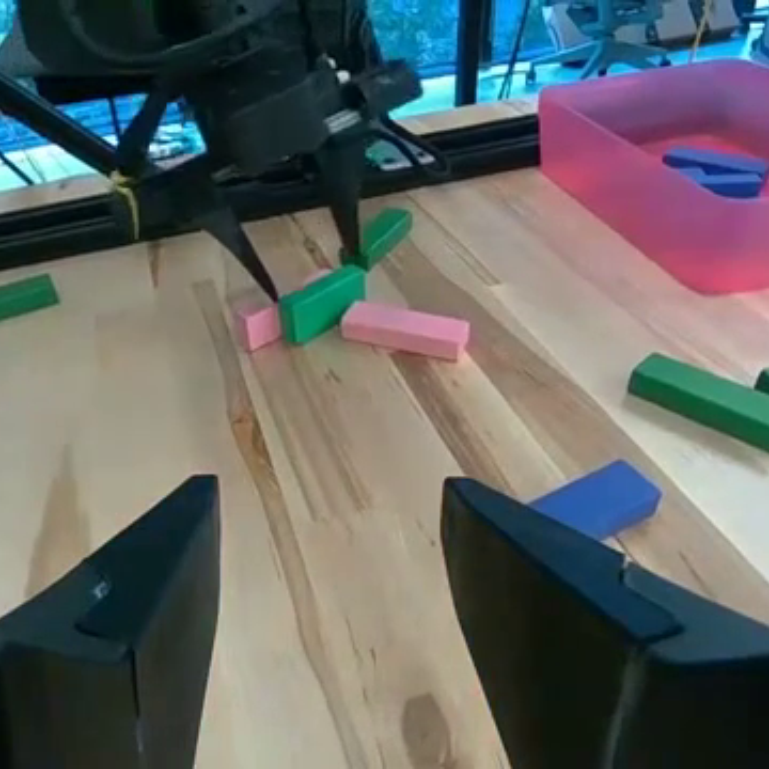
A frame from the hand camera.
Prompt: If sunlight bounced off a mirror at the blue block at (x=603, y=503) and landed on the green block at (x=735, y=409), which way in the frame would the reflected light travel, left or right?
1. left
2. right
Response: 2.

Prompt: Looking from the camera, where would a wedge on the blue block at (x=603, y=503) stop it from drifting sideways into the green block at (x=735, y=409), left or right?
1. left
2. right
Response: 2.

